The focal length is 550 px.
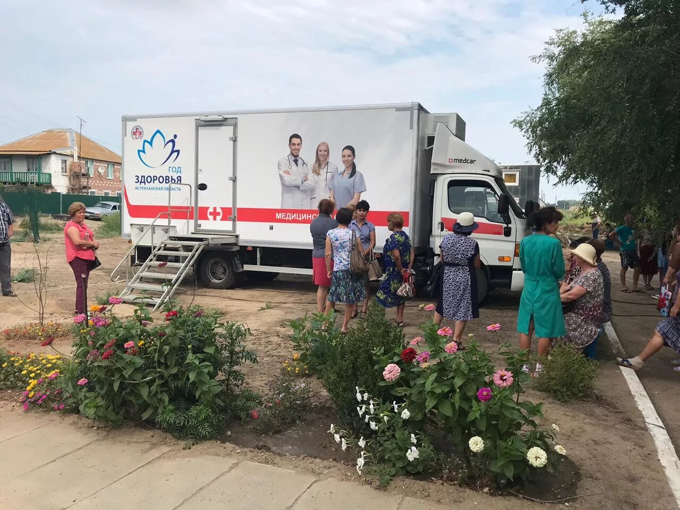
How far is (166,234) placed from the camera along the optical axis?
1103 centimetres

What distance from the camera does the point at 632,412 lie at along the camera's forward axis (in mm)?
4773

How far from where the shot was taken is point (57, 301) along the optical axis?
9.57 metres

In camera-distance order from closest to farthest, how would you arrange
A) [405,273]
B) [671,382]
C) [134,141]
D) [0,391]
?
[0,391]
[671,382]
[405,273]
[134,141]

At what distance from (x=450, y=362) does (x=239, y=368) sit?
2.92m

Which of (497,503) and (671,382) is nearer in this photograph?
(497,503)

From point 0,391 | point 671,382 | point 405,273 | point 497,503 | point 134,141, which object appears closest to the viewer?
point 497,503

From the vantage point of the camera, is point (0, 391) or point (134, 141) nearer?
point (0, 391)

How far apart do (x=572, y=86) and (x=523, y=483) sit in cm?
1415

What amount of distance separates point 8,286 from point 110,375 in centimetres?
721

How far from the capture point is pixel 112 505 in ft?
10.1

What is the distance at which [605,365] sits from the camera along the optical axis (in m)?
6.27

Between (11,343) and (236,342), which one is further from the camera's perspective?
(11,343)

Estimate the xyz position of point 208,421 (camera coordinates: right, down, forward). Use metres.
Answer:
(-0.95, 1.20, 3.96)

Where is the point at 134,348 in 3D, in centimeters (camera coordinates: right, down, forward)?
(-149, 67, 398)

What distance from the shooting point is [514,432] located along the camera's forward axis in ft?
10.8

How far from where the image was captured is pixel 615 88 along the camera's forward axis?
6117mm

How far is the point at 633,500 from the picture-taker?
3.25 m

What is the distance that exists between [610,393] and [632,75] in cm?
347

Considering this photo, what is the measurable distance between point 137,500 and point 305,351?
8.24 ft

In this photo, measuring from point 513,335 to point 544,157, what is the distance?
12137 mm

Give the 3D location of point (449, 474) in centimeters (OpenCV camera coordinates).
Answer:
(67, 135, 338)

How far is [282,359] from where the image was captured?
611 centimetres
